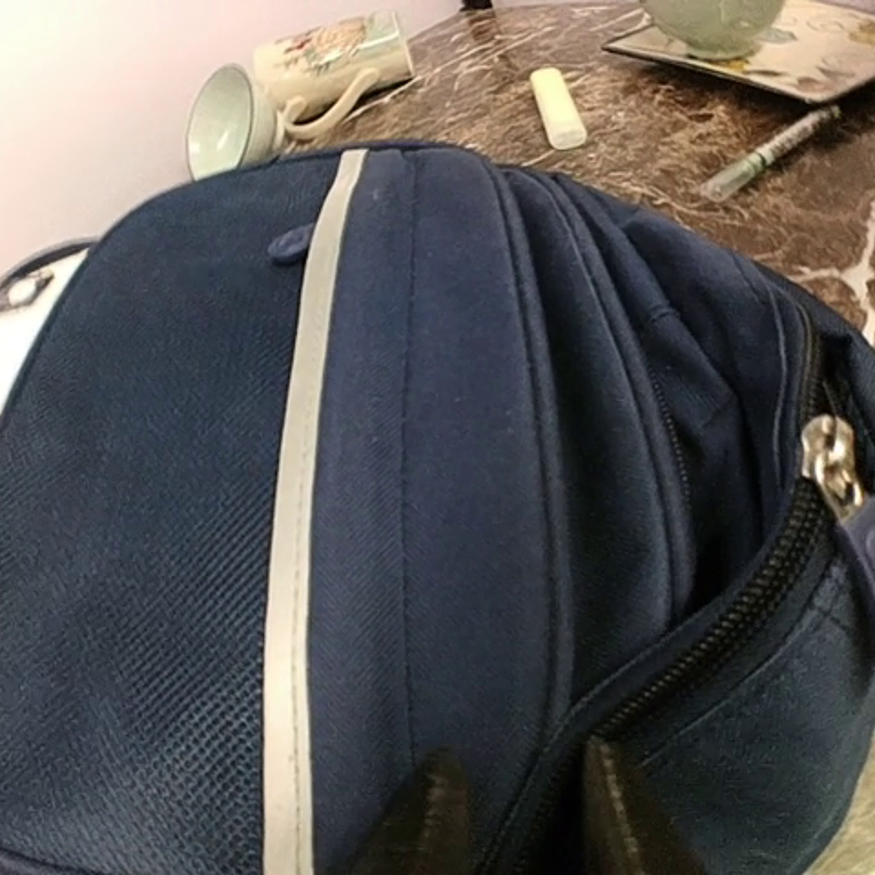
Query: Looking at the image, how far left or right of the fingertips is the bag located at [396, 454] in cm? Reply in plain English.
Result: The left-right offset of the bag with respect to the end effector is 2.5 cm left.
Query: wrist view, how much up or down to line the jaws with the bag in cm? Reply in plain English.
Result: In the end effector frame, the vertical misalignment between the approach axis and the bag is 3.5 cm up.
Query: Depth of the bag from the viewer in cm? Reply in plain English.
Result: The estimated depth of the bag from the camera is 12.1 cm.
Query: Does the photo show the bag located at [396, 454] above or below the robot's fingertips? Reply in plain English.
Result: In the photo, the bag located at [396, 454] is above the robot's fingertips.
